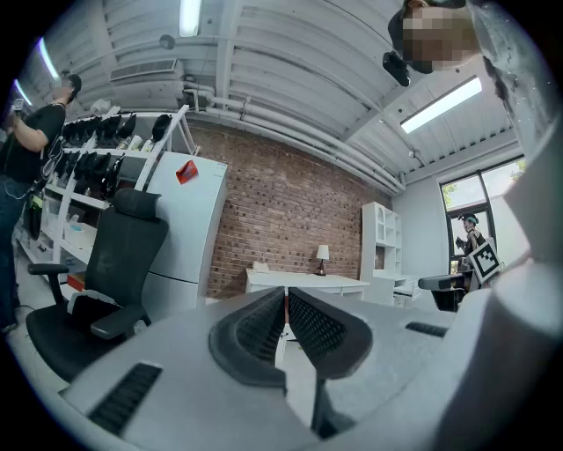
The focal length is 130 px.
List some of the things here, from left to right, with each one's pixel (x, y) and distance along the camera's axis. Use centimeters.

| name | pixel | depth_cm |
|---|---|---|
| white refrigerator | [177, 280] | 65.6 |
| table lamp | [323, 251] | 157.3 |
| white desk | [336, 284] | 109.1 |
| white shelving unit | [381, 225] | 184.5 |
| white desk | [383, 286] | 142.7 |

